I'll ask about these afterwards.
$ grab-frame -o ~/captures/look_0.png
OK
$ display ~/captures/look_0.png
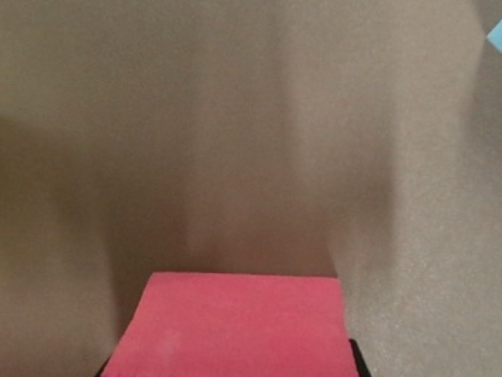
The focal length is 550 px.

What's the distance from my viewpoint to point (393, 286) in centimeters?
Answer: about 17.6cm
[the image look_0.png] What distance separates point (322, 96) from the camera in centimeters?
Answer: about 16.7cm
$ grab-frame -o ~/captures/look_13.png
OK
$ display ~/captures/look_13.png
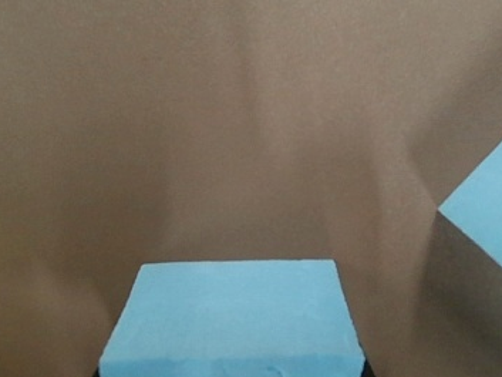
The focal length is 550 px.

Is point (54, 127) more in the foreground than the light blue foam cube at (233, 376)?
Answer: nope
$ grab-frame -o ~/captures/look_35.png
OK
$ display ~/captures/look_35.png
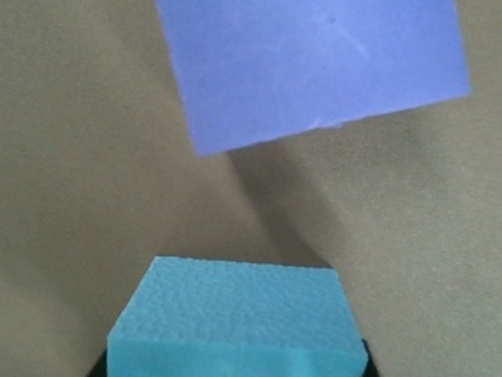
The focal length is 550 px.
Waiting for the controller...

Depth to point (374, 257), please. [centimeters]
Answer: about 18.1cm
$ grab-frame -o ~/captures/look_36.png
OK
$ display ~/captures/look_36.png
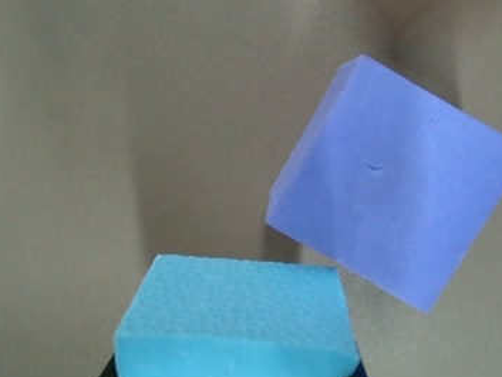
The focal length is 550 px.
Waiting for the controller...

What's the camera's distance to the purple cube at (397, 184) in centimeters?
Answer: about 16.9cm
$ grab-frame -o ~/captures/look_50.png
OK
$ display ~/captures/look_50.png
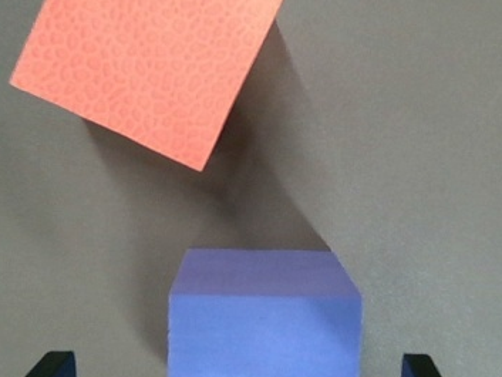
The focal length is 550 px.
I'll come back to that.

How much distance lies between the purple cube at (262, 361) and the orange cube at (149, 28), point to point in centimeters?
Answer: about 10.5cm
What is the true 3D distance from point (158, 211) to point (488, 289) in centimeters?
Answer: about 14.3cm
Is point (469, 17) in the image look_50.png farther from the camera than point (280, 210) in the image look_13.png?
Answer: yep
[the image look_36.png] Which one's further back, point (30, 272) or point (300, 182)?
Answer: point (30, 272)
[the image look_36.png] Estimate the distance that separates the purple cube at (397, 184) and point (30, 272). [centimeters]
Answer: about 16.4cm
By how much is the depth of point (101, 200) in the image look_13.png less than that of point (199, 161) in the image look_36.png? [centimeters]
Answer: 5.7cm
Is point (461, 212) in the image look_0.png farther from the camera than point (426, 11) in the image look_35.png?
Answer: yep
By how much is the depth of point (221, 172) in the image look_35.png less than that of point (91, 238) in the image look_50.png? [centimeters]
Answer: 4.9cm
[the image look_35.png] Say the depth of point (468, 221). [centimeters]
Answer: about 17.9cm
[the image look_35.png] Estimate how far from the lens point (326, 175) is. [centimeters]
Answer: about 17.6cm
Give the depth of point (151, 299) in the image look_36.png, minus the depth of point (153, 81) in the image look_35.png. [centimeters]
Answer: -2.5cm
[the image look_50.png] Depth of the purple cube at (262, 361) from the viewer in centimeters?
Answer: about 17.2cm
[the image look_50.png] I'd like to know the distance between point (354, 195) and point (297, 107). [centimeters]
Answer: about 4.3cm
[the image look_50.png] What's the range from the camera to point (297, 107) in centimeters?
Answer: about 21.9cm
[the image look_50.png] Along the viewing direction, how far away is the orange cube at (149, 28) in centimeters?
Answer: about 15.4cm
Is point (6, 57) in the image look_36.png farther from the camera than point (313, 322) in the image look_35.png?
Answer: yep
